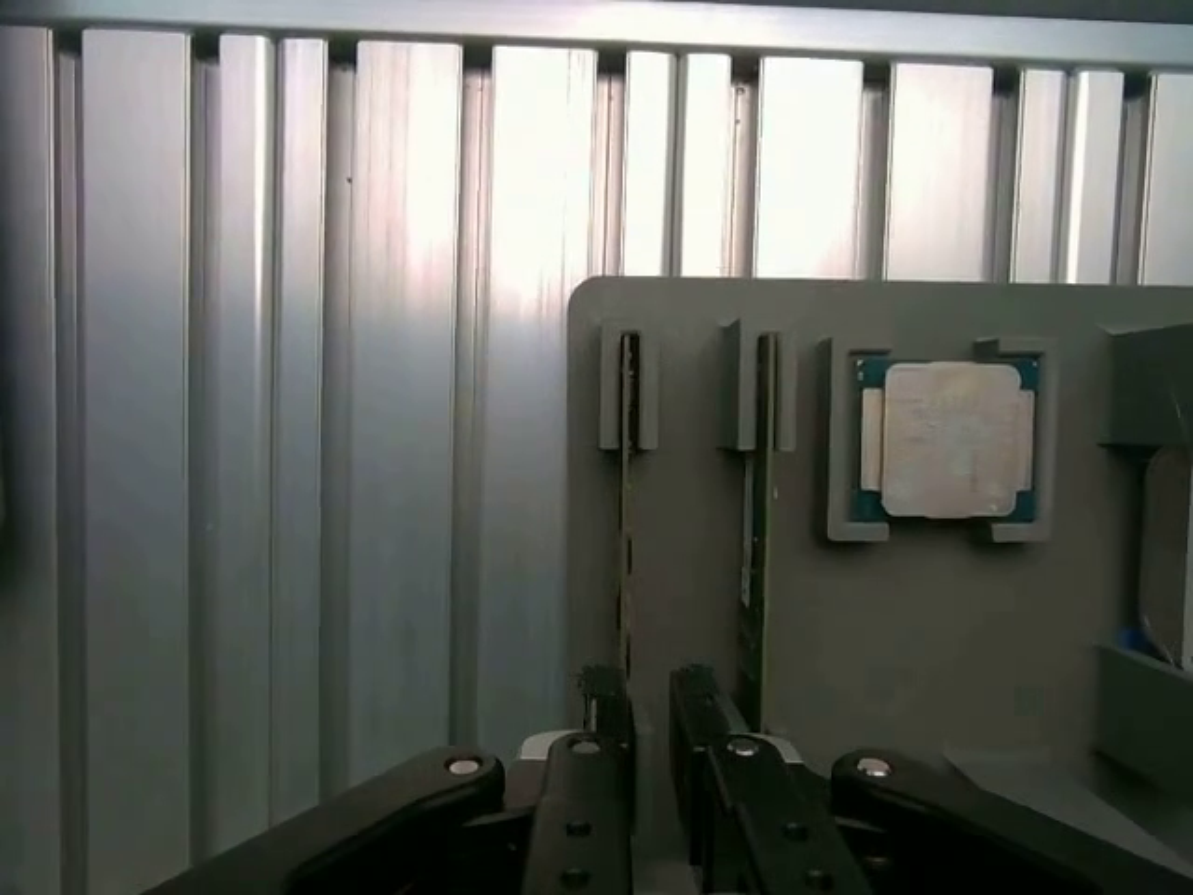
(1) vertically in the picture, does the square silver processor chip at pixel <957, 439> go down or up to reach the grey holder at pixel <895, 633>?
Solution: down
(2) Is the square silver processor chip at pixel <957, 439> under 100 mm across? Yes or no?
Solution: yes
